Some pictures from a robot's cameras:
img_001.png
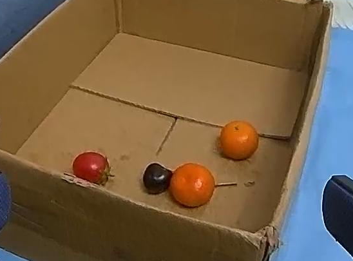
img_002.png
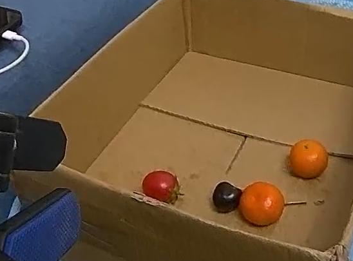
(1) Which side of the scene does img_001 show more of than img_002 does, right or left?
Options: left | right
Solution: right
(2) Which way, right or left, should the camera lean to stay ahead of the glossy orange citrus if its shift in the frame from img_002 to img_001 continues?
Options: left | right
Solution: left
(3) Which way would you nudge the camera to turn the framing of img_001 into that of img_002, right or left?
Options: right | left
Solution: left
